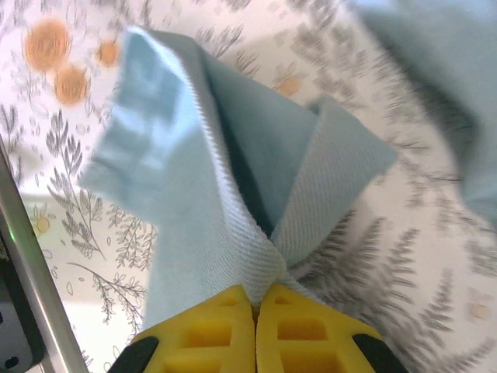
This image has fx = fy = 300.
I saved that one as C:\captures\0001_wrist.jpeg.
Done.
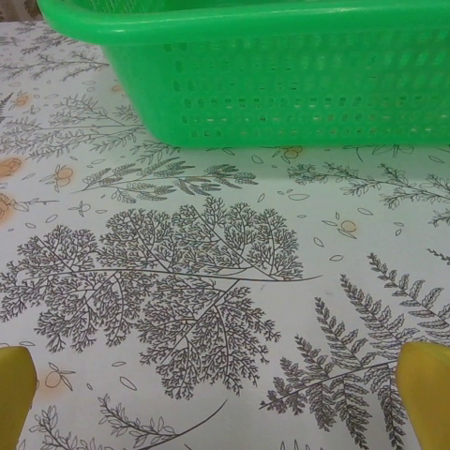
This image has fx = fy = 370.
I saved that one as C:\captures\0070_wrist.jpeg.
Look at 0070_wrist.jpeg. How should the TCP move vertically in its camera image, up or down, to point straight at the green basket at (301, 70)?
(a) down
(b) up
b
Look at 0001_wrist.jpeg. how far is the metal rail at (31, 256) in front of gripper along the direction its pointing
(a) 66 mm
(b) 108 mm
b
